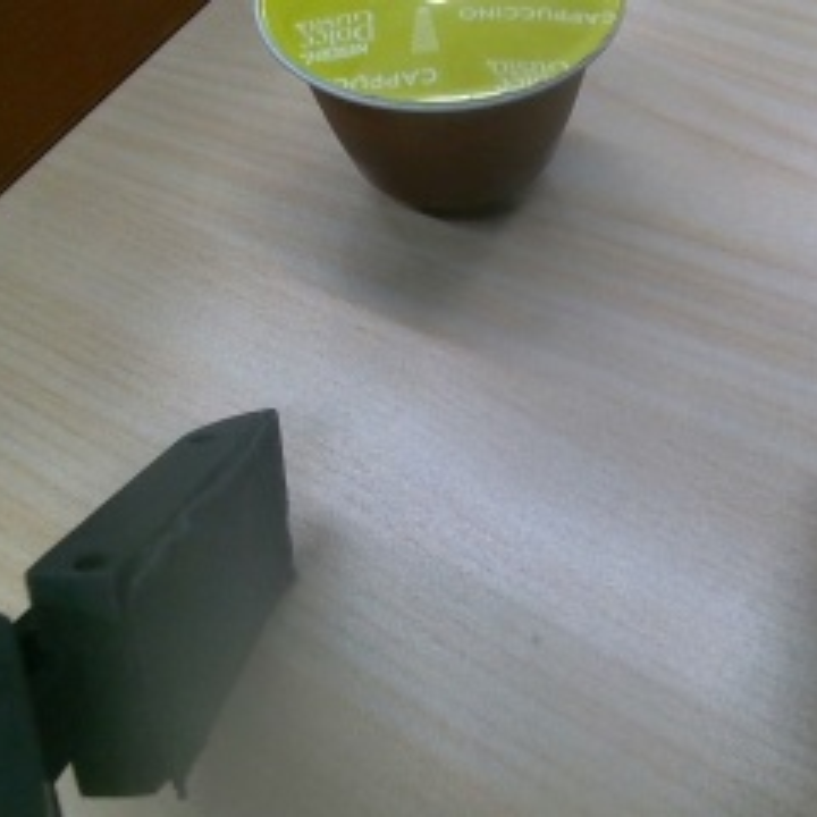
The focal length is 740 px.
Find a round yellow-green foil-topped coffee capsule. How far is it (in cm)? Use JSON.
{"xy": [389, 52], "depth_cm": 10.1}
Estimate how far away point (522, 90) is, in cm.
9.8
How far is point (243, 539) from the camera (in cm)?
7.9
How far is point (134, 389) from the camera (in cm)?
12.1
